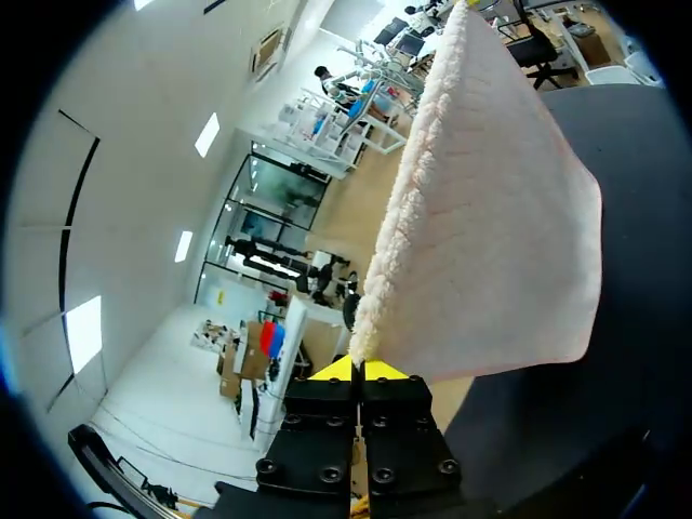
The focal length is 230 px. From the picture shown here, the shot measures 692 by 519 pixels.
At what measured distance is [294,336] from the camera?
146.9 cm

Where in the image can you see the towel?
[487, 215]

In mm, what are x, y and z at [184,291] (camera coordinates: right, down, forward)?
(-3390, 462, 3609)

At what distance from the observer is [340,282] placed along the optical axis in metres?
2.560

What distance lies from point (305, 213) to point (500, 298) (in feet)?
15.686

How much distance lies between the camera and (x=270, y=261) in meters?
2.478

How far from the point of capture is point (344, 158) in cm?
361.1

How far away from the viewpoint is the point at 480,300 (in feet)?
0.429

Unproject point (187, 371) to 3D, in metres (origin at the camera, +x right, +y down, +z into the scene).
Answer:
(-2.086, 1.286, 2.069)

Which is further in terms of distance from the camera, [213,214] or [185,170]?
[213,214]

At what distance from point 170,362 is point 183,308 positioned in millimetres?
1742

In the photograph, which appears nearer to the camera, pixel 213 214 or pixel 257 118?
pixel 257 118

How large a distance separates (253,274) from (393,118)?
3892 millimetres

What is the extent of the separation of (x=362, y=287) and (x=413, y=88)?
2228 millimetres

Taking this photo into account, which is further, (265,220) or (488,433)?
(265,220)

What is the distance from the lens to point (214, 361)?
256.8 cm

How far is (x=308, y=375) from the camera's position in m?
2.505

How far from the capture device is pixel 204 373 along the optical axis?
2231 mm
